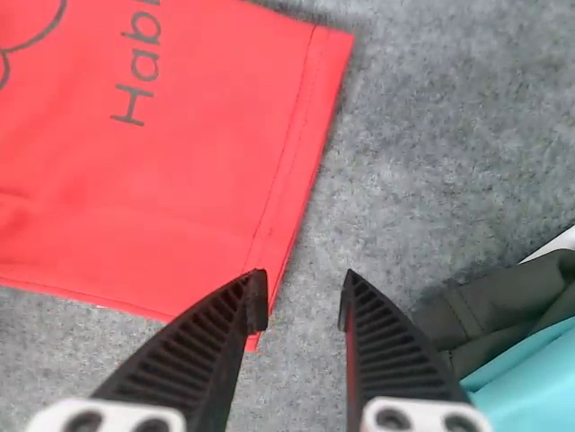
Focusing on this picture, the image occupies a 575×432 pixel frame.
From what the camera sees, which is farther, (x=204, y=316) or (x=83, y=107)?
(x=83, y=107)

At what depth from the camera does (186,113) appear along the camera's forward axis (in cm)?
18.2

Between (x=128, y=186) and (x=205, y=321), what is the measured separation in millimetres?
111

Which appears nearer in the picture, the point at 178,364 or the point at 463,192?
the point at 178,364

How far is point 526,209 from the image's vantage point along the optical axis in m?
0.203

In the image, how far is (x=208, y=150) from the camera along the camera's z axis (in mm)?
186

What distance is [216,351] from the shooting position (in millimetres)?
95

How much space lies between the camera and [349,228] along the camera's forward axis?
20.6 cm

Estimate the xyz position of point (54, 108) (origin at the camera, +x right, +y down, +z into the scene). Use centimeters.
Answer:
(-10.7, -4.8, 18.0)

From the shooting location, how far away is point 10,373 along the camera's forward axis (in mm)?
236

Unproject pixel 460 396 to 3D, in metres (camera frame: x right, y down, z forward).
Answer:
(0.032, 0.036, 0.080)

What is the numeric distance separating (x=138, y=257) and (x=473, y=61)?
0.588ft

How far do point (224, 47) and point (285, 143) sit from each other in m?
0.048

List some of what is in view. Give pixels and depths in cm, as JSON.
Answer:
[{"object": "red shirt", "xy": [162, 153], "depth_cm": 18.6}]

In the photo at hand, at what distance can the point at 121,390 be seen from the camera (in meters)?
0.078

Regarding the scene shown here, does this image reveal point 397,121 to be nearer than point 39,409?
Yes

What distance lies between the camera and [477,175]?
7.76 inches

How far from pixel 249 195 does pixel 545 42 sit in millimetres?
148
